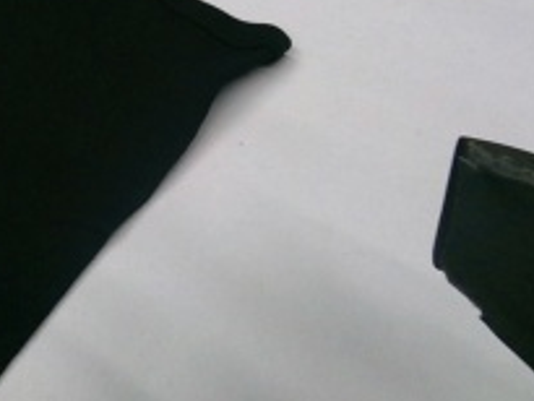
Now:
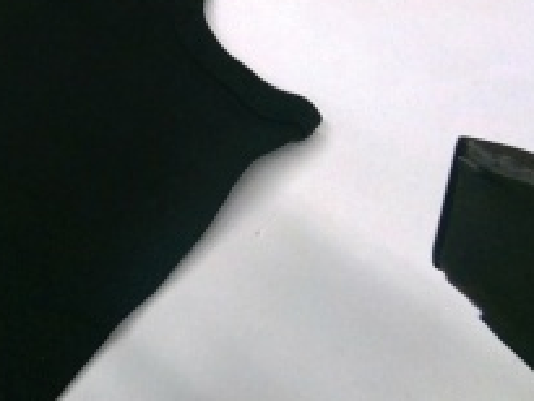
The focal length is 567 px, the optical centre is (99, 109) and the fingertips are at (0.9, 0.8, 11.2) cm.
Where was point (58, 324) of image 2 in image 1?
[61, 231]
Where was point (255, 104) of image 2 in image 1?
[227, 37]
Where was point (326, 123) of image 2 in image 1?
[295, 47]
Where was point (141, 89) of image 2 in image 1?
[120, 36]
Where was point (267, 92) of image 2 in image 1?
[238, 26]
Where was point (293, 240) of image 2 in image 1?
[273, 145]
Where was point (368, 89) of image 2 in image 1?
[333, 16]
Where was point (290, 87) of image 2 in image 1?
[260, 19]
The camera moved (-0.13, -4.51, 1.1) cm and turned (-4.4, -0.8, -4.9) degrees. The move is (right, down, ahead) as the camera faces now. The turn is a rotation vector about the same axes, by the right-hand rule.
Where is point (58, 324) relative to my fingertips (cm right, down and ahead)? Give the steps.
Match in image 1: (61, 231)
Lens distortion: small
Without the rotation = (61, 231) rotated by (4.4, 0.8, 4.9) degrees = (61, 183)
Parallax in y = 183 - 324 = -141 px
Pixels from centre = 183 - 109 = 74 px
Depth = (focal length * move down - pixels from centre * move ahead) / parallax = (567 * (-4.51) - 74 * 1.1) / (-141) = (-2557.17 - 81.4) / (-141) = -2638.57 / (-141) = 18.7 cm
Right of the camera = (x - centre x) * depth / focal length = (58 - 99) * 18.7 / 567 = -1.4 cm
Down from the camera = (y - centre y) * depth / focal length = (324 - 109) * 18.7 / 567 = 7.1 cm
Offset = (right, down, depth) - fingertips = (-1.4, 7.1, 18.7) - (0.9, 0.8, 11.2) = (-2.3, 6.3, 7.5) cm
Would closing now pinch that exact spot? no
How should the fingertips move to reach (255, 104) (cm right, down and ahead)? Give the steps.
Match in image 1: (227, 37)
Lens distortion: small
Without the rotation = (227, 37) rotated by (4.4, 0.8, 4.9) degrees = (245, 4)
Parallax in y = 4 - 104 = -100 px
Pixels from centre = 4 - 109 = -105 px
Depth = (focal length * move down - pixels from centre * move ahead) / parallax = (567 * (-4.51) - (-105) * 1.1) / (-100) = (-2557.17 - (-115.5)) / (-100) = -2441.67 / (-100) = 24.4 cm
Right of the camera = (x - centre x) * depth / focal length = (255 - 99) * 24.4 / 567 = 6.7 cm
Down from the camera = (y - centre y) * depth / focal length = (104 - 109) * 24.4 / 567 = -0.2 cm
Offset = (right, down, depth) - fingertips = (6.7, -0.2, 24.4) - (0.9, 0.8, 11.2) = (5.8, -1.0, 13.2) cm
Would closing now pinch that exact spot? no
